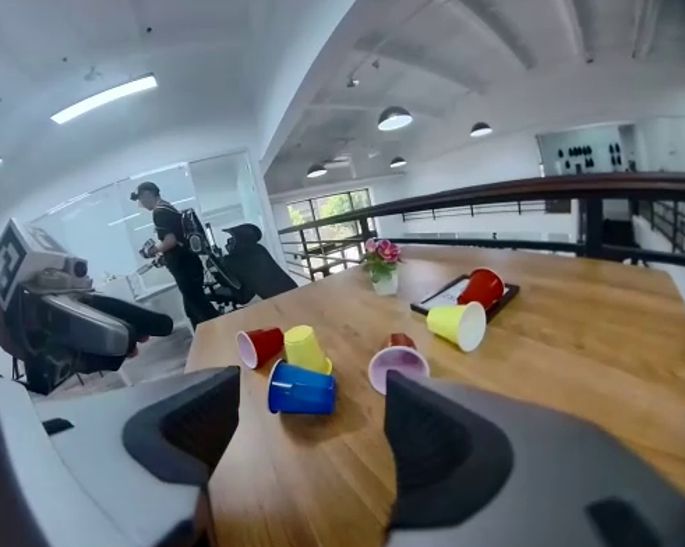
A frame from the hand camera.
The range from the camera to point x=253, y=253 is 1.33 meters.
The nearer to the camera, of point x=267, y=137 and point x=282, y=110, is point x=282, y=110.
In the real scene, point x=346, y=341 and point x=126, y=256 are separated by 3.42 meters, point to point.
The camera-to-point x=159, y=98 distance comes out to 1.72 meters.
